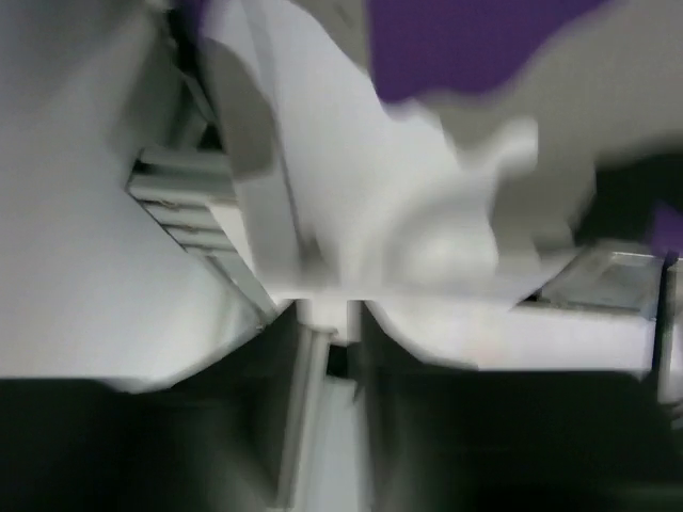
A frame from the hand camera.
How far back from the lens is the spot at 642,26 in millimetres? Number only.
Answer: 100
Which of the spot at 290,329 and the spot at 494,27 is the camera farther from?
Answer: spot at 290,329
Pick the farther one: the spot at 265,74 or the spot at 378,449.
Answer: spot at 265,74
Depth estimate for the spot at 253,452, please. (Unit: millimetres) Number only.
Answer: 77
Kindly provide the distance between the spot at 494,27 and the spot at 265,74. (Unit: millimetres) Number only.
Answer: 59
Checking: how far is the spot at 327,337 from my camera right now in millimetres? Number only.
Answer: 455
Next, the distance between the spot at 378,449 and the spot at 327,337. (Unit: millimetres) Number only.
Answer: 392
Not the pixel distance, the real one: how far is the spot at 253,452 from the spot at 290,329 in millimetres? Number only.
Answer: 49
